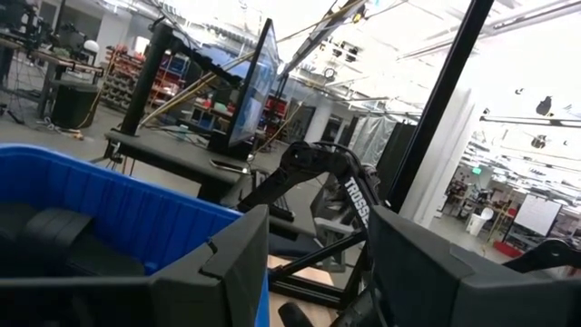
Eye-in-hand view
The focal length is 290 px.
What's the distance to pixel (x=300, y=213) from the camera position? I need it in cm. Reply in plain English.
Around 115.4cm.
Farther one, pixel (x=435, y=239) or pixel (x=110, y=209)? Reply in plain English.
Pixel (x=110, y=209) lies farther out.
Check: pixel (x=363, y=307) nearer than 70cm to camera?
Yes
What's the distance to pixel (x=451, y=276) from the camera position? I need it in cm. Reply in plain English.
The camera is 5.9cm from pixel (x=451, y=276).
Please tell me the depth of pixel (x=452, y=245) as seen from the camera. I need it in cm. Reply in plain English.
Approximately 7.3cm.
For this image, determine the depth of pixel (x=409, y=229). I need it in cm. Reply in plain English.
Roughly 8.3cm from the viewpoint.
